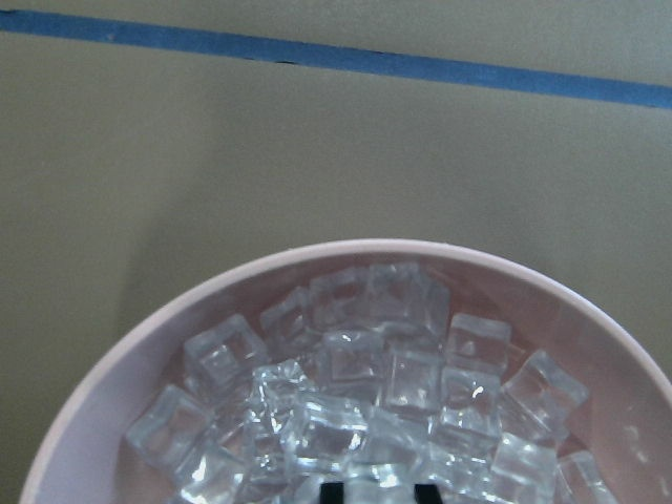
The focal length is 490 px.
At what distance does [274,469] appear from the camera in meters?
0.17

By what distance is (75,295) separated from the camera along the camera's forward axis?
222mm

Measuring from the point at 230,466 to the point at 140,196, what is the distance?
0.402 ft

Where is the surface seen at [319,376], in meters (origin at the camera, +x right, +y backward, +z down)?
(-0.006, -0.179, 0.046)

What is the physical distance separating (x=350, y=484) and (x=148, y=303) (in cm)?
12.4

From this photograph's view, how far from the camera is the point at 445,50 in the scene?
222 millimetres

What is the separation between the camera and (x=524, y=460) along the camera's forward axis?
0.17 metres

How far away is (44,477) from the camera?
13.0cm

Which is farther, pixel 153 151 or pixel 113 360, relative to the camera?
pixel 153 151

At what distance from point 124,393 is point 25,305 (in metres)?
0.10

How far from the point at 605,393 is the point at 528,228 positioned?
0.292ft

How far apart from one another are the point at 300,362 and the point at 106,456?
0.07 meters

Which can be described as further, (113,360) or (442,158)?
(442,158)

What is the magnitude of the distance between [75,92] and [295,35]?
101 mm

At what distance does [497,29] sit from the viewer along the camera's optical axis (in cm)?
22.2

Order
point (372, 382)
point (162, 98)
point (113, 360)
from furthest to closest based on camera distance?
point (162, 98)
point (372, 382)
point (113, 360)

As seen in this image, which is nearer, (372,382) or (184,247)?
(372,382)

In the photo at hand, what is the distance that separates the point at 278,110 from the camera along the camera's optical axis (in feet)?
0.72

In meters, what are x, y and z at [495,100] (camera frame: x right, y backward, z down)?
(0.073, -0.225, -0.070)

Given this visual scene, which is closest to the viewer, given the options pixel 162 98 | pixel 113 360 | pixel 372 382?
pixel 113 360

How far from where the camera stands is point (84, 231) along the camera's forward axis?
0.22 m

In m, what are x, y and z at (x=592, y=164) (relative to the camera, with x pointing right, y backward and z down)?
(0.121, -0.230, -0.041)

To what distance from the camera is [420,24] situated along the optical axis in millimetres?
220
